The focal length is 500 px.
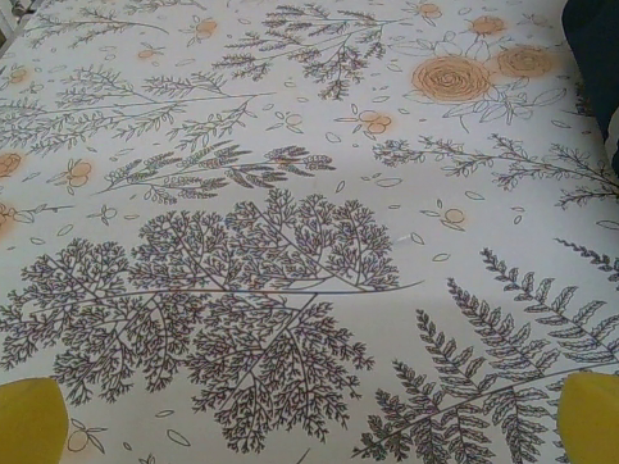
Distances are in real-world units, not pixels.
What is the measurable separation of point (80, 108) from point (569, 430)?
0.271 metres

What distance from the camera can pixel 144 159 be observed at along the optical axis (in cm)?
24.1

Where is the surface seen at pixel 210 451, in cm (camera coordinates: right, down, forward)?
(-3.1, 6.8, 15.6)

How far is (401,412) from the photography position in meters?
0.159

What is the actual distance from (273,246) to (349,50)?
0.141m

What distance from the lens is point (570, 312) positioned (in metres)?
0.175

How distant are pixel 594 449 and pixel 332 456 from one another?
85mm

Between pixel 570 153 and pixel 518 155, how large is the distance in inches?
0.90

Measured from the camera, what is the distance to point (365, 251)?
0.197 metres

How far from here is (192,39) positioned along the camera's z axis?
0.998 ft

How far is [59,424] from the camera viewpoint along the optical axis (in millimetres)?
93

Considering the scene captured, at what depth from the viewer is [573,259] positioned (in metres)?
0.187

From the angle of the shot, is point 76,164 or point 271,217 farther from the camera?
point 76,164

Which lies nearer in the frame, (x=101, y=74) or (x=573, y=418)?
(x=573, y=418)

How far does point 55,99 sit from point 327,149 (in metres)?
0.163

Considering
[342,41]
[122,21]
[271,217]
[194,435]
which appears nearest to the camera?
[194,435]

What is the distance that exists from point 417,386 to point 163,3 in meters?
0.303

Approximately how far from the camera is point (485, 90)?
25.1cm

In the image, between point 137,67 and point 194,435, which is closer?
point 194,435

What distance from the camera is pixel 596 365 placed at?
0.532ft

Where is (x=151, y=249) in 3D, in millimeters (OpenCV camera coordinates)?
(-65, 7, 207)

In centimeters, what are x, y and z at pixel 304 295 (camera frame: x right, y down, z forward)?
(-0.2, 2.4, 18.8)

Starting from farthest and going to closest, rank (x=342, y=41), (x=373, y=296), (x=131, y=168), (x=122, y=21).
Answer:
(x=122, y=21)
(x=342, y=41)
(x=131, y=168)
(x=373, y=296)
